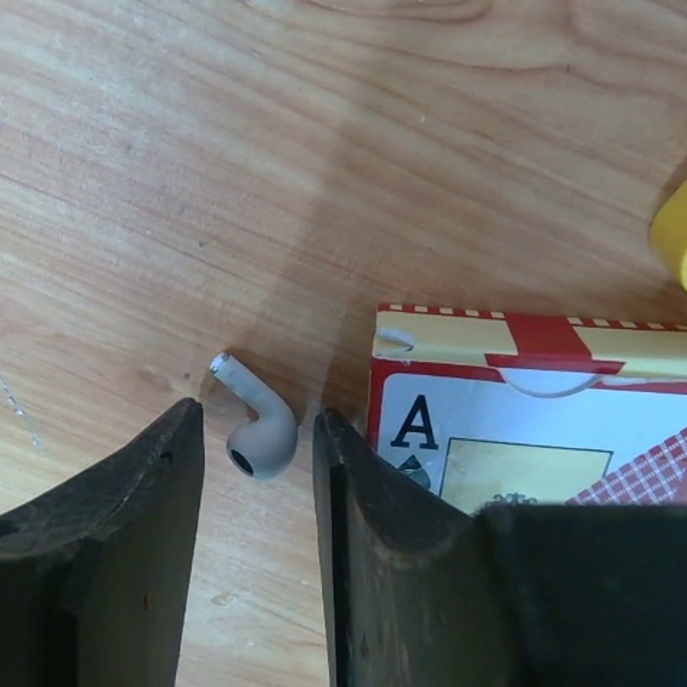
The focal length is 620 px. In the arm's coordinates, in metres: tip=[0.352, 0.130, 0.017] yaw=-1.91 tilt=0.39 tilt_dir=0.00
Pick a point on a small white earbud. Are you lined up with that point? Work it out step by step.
Small white earbud: pixel (259, 444)
Where the gripper would land: (257, 414)
Gap right in the image: about 0.001 m
Gap up in the image: about -0.007 m
Image right, in the arm's axes = (cos(yaw), sin(yaw)) = (cos(-1.91), sin(-1.91)) = (-0.333, -0.943)
Image up, in the arm's axes = (-sin(yaw), cos(yaw)) = (0.943, -0.333)
Move = gap right * image right + gap up * image up = 0.001 * (-0.333, -0.943) + (-0.007) * (0.943, -0.333) = (-0.007, 0.001) m
Target = tip + move = (0.352, 0.130) + (-0.007, 0.001) = (0.345, 0.131) m
Length of the move = sqrt((-0.007)^2 + 0.001^2) = 0.007 m
Lined up (within 0.02 m)? 0.007 < 0.02, so yes
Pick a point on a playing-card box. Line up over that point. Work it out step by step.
Playing-card box: pixel (538, 408)
Where the gripper would land: (257, 414)
Gap right in the image: about 0.058 m
Gap up in the image: about 0.021 m
Image right, in the arm's axes = (cos(yaw), sin(yaw)) = (cos(-1.91), sin(-1.91)) = (-0.333, -0.943)
Image up, in the arm's axes = (-sin(yaw), cos(yaw)) = (0.943, -0.333)
Move = gap right * image right + gap up * image up = 0.058 * (-0.333, -0.943) + 0.021 * (0.943, -0.333) = (0.000, -0.062) m
Target = tip + move = (0.352, 0.130) + (0.000, -0.062) = (0.352, 0.068) m
Length of the move = sqrt(0.000^2 + (-0.062)^2) = 0.062 m
Already lined up (within 0.02 m)? 0.062 >= 0.02, so no
